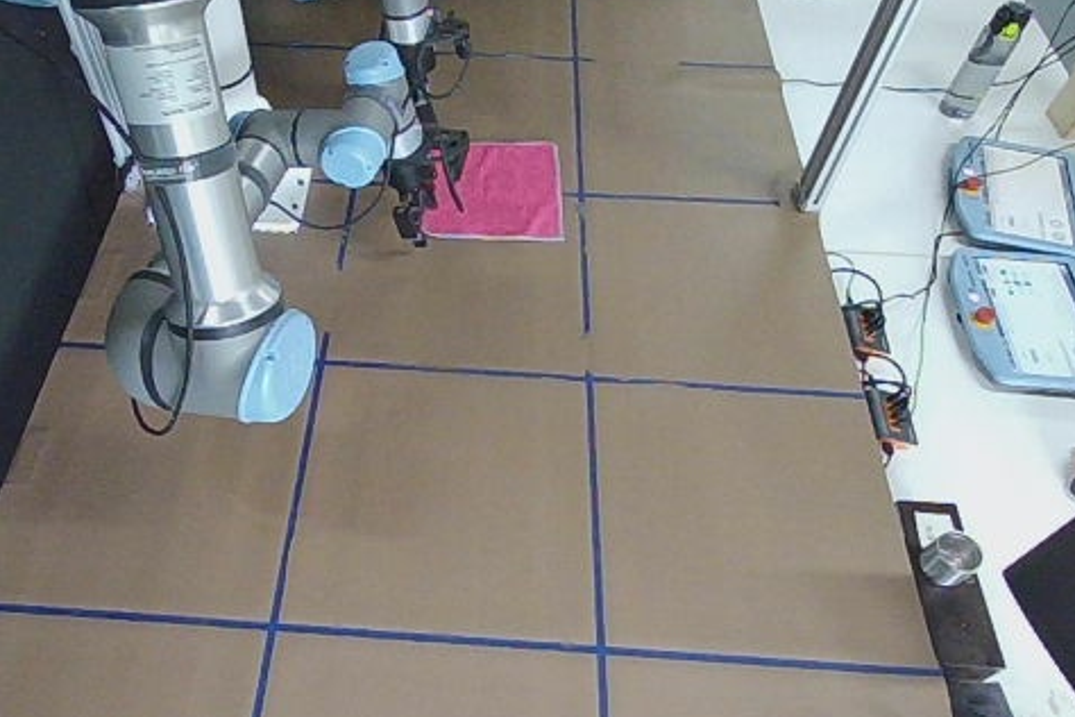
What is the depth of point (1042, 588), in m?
0.960
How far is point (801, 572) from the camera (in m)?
1.060
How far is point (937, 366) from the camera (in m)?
1.374
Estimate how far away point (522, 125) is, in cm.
157.0
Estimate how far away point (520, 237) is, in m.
1.396
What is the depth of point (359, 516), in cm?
110.7
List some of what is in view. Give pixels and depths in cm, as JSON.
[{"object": "grey water bottle", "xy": [999, 37], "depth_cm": 162.6}, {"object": "small metal cup", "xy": [949, 559], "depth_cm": 107.9}, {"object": "black box under cup", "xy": [962, 634], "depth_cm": 105.3}]
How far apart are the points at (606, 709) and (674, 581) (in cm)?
18.8
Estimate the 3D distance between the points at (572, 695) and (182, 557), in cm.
51.6
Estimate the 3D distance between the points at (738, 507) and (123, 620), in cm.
80.6
